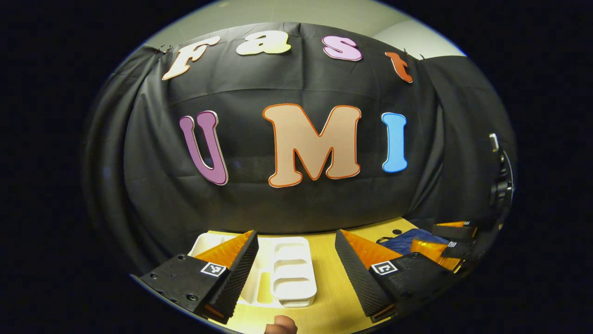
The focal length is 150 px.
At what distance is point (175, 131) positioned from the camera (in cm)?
42.9

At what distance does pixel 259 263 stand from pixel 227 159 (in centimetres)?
41.6

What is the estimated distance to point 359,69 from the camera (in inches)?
17.90

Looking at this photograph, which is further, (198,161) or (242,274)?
(198,161)

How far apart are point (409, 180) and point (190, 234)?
1.154 metres

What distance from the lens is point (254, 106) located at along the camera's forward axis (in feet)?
1.440

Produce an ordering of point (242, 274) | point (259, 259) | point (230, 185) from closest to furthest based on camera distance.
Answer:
point (242, 274)
point (259, 259)
point (230, 185)

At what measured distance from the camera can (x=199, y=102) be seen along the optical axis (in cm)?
40.9

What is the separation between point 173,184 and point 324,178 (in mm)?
647

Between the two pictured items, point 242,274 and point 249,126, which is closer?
point 242,274

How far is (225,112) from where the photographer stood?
0.431 meters

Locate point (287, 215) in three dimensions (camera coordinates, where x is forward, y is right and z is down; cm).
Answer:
(56.5, -3.4, 20.4)

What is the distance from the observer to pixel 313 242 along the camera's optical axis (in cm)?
58.4

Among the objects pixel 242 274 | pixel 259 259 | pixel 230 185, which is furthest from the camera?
pixel 230 185

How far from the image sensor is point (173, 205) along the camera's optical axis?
19.40 inches

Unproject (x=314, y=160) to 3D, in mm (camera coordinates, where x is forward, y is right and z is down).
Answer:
(497, 60, -37)

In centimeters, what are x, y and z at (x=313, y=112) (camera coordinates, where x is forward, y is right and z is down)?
(46.3, 5.7, -21.9)

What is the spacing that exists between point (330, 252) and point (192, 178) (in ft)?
2.173

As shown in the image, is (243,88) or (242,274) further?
(243,88)

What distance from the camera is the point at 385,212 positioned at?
61.7 cm

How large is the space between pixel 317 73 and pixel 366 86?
0.706 ft

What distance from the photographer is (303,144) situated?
47.8cm

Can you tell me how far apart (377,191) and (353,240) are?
564 mm
